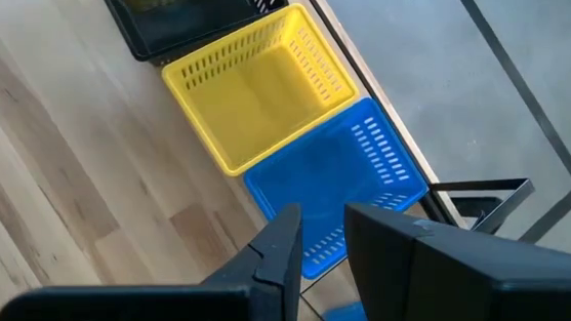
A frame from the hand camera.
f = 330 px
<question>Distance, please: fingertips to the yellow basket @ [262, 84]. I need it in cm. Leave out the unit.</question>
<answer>29.5</answer>
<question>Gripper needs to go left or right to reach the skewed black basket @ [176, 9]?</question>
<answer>left</answer>
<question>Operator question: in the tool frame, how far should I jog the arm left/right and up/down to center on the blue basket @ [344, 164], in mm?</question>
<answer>51 right, then 88 down</answer>
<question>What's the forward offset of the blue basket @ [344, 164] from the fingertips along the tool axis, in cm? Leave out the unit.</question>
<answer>26.9</answer>
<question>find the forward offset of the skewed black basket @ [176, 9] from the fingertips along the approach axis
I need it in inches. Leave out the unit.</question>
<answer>13.4</answer>
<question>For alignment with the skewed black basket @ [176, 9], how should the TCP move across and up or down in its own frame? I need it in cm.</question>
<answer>15.1 left, then 8.5 up</answer>
